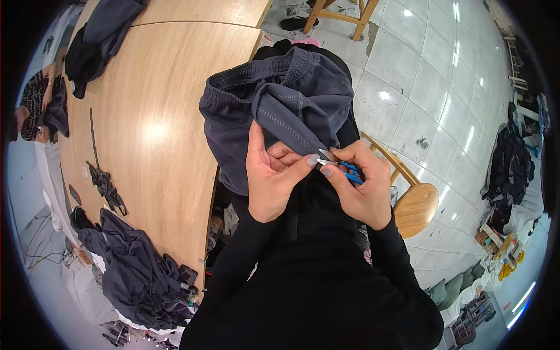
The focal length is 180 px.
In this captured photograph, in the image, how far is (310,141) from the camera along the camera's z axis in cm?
23.5

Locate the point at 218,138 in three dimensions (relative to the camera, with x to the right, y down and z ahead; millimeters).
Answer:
(-116, -65, 308)

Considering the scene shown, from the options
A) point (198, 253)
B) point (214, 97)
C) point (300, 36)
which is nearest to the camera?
point (214, 97)

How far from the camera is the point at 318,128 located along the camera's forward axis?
0.277 m

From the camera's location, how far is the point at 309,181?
16.70 inches

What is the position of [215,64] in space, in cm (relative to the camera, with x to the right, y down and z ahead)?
(-13.4, -22.1, 29.5)

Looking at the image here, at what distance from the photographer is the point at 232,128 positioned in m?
0.303

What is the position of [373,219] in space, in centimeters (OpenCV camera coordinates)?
(13.5, 6.8, 23.6)

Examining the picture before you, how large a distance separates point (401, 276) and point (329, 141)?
1.120 ft

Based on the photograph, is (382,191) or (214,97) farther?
(214,97)

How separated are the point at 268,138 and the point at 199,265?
555 mm

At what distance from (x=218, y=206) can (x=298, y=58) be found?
801mm

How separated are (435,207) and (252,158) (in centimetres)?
87.4

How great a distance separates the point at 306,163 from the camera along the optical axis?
0.243 metres

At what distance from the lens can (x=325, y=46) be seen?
2.920 feet

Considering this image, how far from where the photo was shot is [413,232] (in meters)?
0.652

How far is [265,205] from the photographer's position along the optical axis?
0.831 ft

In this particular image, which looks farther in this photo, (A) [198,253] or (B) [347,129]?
(A) [198,253]

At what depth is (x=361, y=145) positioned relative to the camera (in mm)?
218

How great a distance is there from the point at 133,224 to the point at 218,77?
630 mm

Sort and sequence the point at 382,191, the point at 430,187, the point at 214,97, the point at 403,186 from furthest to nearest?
the point at 403,186, the point at 430,187, the point at 214,97, the point at 382,191

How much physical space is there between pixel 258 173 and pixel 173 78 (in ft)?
0.996

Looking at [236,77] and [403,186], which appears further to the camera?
[403,186]
